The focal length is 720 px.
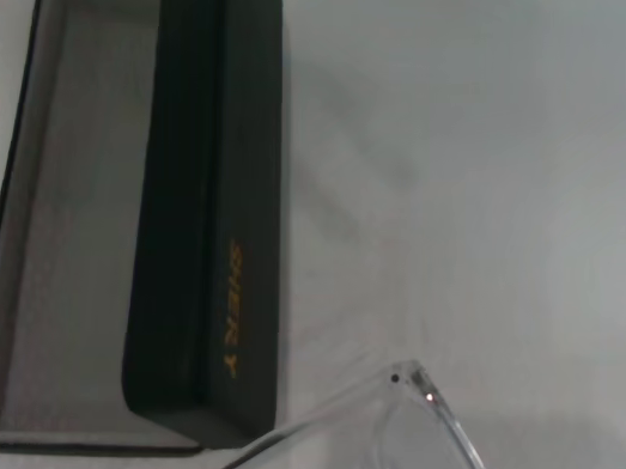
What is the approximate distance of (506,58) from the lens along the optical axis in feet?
1.093

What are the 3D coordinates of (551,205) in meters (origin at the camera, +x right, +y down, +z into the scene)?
(0.103, -0.013, 0.313)

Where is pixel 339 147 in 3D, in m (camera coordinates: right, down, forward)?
(0.011, -0.037, 0.305)

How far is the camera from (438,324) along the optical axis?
0.288 meters

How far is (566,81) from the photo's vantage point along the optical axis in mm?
334

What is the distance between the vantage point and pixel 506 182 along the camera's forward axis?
0.313 meters

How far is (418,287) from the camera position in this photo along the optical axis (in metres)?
0.291

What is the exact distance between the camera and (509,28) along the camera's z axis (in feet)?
1.110

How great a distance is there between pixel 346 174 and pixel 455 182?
0.156 feet

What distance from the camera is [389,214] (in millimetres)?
299

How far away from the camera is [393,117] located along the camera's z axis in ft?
1.029

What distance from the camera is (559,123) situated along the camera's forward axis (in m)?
0.327

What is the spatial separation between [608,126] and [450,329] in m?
0.125

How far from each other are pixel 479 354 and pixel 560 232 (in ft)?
0.219

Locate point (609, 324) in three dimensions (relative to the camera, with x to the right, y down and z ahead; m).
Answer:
(0.122, 0.037, 0.300)

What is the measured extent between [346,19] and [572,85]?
0.355 ft

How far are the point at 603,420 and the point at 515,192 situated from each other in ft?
0.325

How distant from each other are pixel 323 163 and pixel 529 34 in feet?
0.398
